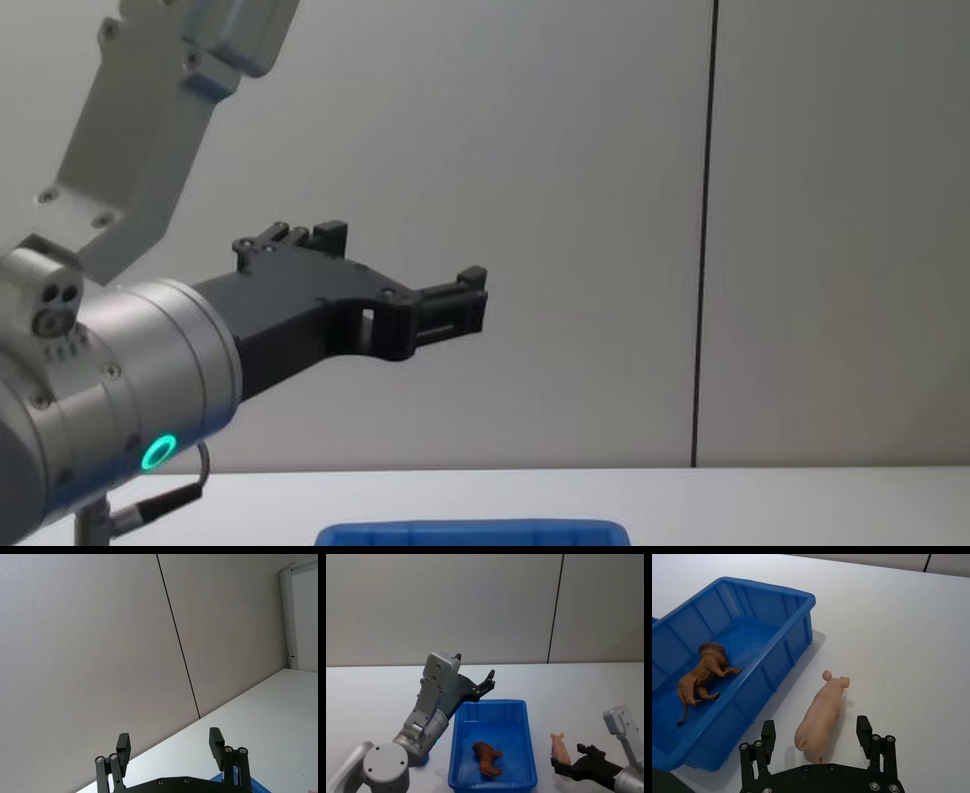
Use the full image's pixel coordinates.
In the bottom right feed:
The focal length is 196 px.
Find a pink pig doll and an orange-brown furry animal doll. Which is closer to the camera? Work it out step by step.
Pink pig doll: at (820, 714), depth ≈ 18.0 cm
Orange-brown furry animal doll: at (702, 675), depth ≈ 24.8 cm
Compare the depths: 18.0 < 24.8
Answer: pink pig doll
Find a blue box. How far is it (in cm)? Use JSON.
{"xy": [776, 661], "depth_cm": 23.1}
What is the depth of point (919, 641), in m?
0.28
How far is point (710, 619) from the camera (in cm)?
31.3
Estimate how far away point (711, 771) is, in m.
0.20
